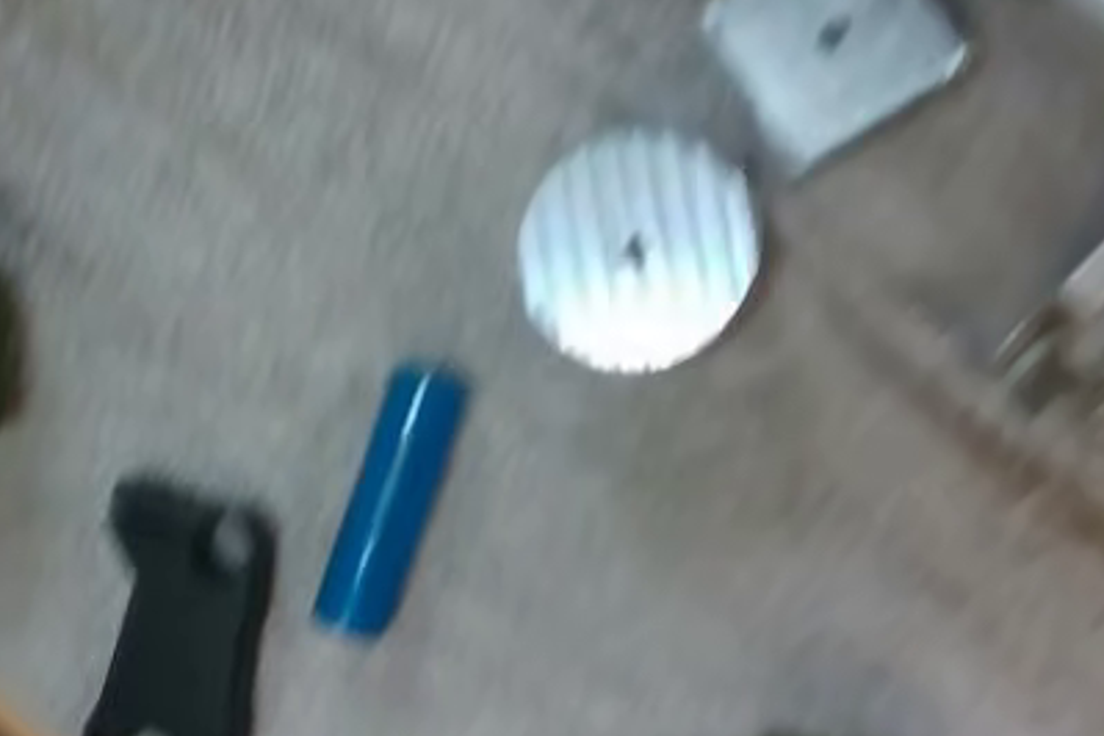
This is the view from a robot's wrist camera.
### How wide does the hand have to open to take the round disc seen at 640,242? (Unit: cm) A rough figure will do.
roughly 5 cm

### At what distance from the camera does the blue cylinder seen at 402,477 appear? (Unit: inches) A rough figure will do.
Depth: 15 in.

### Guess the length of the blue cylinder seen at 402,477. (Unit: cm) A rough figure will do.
About 6 cm, I think.

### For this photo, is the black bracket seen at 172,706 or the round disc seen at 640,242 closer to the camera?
The round disc, by the look of it.

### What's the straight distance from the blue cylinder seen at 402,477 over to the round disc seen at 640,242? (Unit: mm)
My estimate is 75 mm.

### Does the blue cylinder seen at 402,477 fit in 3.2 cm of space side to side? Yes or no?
Yes

